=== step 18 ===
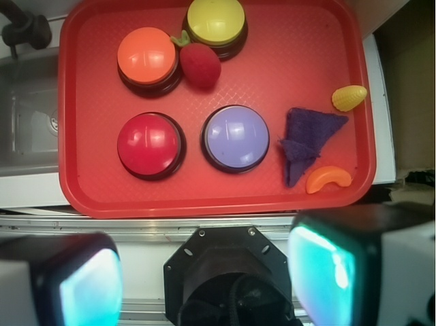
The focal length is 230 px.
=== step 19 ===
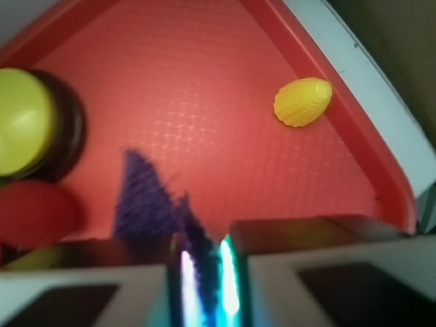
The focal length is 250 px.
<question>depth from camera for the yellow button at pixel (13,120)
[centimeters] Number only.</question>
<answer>14.1</answer>
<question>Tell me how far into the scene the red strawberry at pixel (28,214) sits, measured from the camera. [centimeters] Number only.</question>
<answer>13.7</answer>
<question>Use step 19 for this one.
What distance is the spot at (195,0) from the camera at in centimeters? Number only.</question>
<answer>18.4</answer>
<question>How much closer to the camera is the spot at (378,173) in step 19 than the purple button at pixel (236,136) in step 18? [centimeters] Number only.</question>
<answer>8.7</answer>
